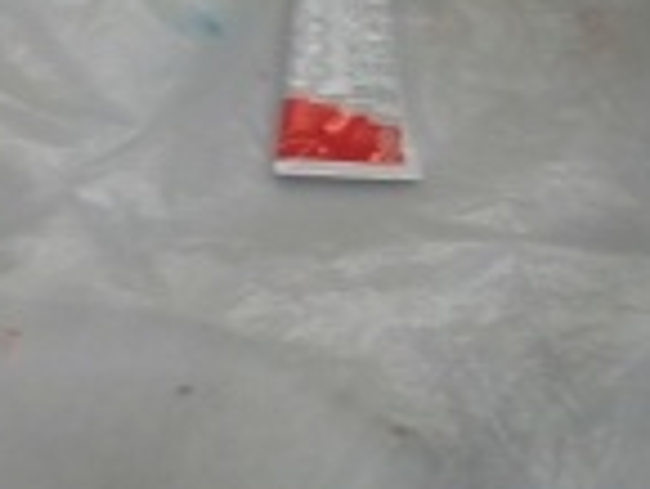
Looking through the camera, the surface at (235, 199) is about 0.218 m away.
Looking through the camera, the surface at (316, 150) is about 0.222 m away.
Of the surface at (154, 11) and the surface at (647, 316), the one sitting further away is the surface at (154, 11).
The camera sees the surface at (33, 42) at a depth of 0.236 m.
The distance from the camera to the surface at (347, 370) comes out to 0.199 m.
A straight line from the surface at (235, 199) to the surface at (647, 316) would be 0.095 m long.
